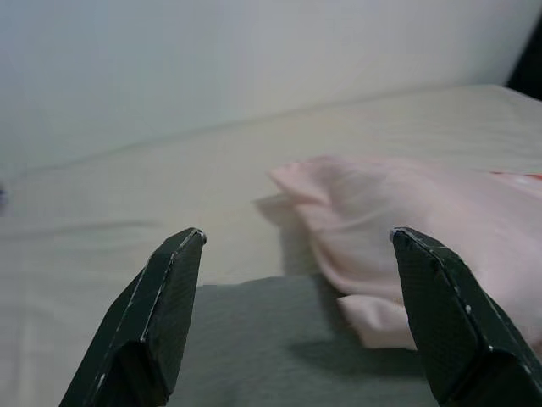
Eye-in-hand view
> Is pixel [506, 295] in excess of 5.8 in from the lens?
Yes
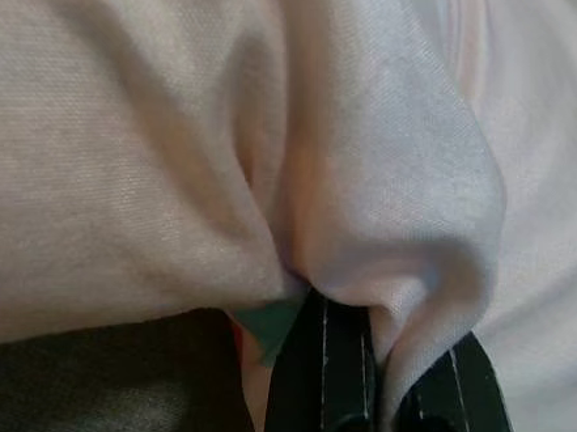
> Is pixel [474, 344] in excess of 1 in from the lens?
Yes
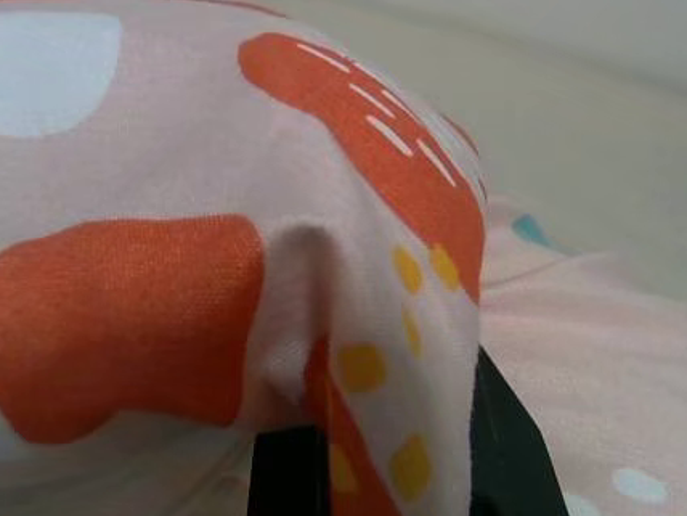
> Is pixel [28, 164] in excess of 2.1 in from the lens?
Yes
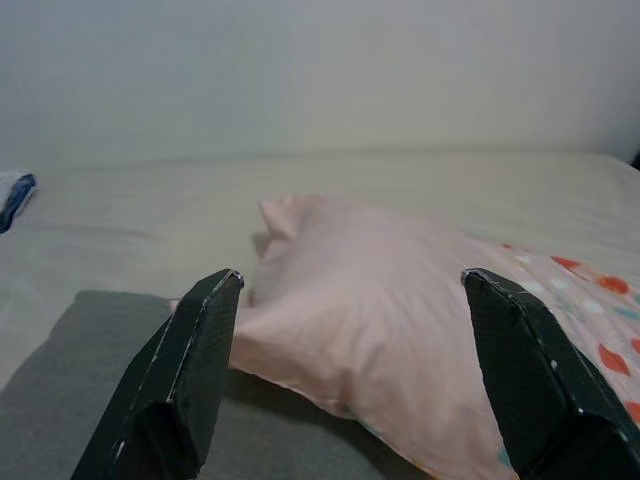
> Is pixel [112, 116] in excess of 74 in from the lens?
No
